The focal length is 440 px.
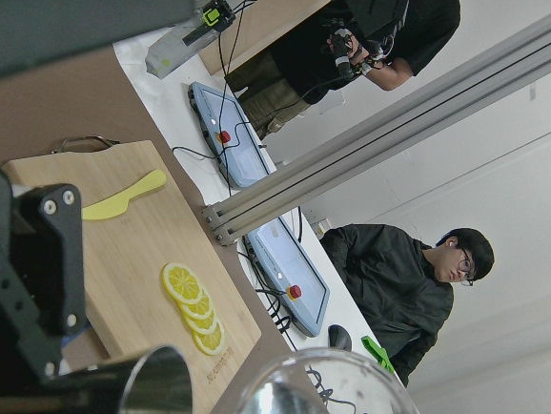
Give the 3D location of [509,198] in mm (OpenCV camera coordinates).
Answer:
(1279, -44, 2387)

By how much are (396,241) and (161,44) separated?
1.256m

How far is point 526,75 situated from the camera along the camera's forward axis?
20.66 inches

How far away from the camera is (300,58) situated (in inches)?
61.90

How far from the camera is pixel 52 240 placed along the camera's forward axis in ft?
0.588

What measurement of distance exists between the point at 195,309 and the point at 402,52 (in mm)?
1374

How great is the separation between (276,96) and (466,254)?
3.188 ft

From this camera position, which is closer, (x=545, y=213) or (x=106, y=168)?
(x=106, y=168)

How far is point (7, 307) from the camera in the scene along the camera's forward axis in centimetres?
15.1

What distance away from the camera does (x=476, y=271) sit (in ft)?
5.734

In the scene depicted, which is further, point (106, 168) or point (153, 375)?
point (106, 168)

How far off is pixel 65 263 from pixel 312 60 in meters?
1.503

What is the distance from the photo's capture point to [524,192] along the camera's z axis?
7.725 ft

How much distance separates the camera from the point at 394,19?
1.115m

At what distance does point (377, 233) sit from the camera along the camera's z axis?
1837mm

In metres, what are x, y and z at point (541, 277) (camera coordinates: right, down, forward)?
(1.500, 0.395, 2.461)

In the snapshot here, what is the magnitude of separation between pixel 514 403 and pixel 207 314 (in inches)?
87.85

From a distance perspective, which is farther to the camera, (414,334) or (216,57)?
(414,334)

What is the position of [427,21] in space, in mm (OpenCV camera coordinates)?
(524, -639, 1499)

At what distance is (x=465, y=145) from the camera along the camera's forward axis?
93.48 inches

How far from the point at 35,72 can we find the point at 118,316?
312 mm

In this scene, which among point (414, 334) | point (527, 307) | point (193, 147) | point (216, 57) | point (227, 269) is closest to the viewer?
point (227, 269)

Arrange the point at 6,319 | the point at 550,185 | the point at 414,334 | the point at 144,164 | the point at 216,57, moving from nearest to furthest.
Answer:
the point at 6,319
the point at 144,164
the point at 216,57
the point at 414,334
the point at 550,185
